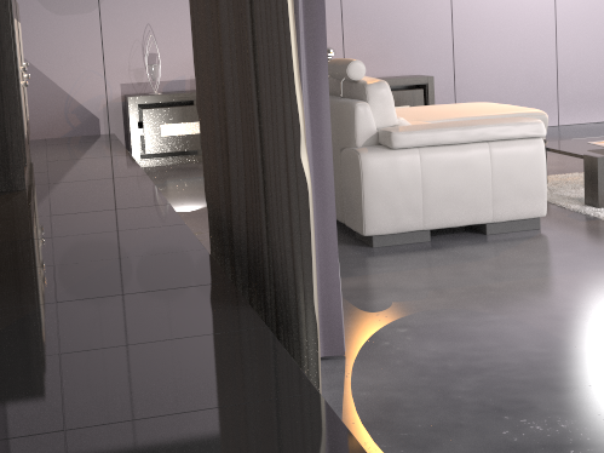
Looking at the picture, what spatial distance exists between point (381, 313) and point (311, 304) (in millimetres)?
1037

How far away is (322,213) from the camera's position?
3.26m

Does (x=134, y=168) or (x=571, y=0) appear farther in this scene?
(x=571, y=0)

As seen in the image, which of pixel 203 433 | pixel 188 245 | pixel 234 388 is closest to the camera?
pixel 203 433

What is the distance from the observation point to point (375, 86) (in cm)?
508

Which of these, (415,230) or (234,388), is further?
(415,230)

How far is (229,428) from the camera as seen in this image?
203 centimetres

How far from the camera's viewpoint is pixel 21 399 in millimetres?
2278

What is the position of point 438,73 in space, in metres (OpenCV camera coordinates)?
(1.20, -1.34, 9.30)

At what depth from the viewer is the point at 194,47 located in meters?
4.49

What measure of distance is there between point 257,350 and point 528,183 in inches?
112

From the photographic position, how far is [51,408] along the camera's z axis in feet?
7.24

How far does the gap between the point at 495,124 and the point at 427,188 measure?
448mm

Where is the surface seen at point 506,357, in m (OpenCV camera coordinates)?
(0.62, 0.40, 3.27)

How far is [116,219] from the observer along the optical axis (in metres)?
4.36

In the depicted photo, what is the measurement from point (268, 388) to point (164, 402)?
21cm

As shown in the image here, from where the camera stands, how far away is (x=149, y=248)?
3.74 meters

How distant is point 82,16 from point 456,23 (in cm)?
318

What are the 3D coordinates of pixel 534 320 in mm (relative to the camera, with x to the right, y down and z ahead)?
(792, 319, 3641)

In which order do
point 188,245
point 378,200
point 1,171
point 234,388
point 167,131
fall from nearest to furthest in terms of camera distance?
point 234,388 → point 188,245 → point 378,200 → point 1,171 → point 167,131

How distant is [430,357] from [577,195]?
2.91 meters

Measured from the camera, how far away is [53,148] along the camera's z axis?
7293mm

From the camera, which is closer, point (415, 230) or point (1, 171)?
point (415, 230)
